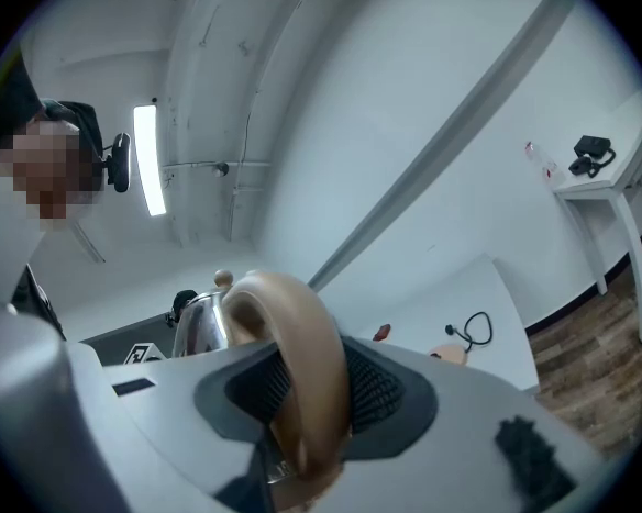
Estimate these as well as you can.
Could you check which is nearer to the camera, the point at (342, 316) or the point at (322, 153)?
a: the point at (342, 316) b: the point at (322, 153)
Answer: b
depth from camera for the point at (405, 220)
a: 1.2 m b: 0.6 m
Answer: a
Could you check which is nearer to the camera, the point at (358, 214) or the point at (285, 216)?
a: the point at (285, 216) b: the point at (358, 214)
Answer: b
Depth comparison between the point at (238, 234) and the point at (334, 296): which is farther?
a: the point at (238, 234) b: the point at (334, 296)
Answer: a
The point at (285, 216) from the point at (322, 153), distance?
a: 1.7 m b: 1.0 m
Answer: b
